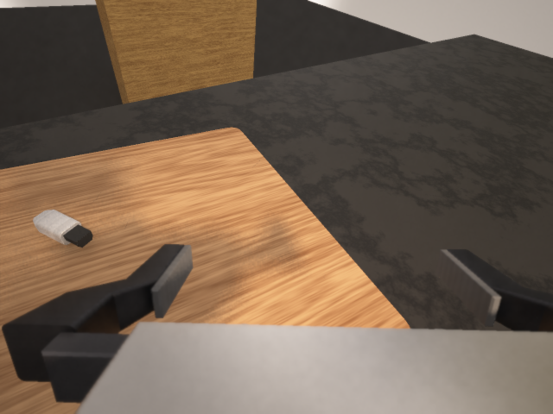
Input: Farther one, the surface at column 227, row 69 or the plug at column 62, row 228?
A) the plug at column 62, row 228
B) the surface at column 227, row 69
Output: B) the surface at column 227, row 69
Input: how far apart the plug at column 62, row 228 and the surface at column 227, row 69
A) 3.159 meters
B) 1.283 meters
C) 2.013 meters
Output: C) 2.013 meters
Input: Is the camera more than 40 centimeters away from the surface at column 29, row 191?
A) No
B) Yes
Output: A) No
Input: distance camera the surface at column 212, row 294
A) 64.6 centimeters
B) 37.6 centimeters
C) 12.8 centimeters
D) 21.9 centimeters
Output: D) 21.9 centimeters
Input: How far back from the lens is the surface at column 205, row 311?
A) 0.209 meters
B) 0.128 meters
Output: A) 0.209 meters
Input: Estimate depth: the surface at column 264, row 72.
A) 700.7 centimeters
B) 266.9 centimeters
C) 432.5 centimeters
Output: B) 266.9 centimeters
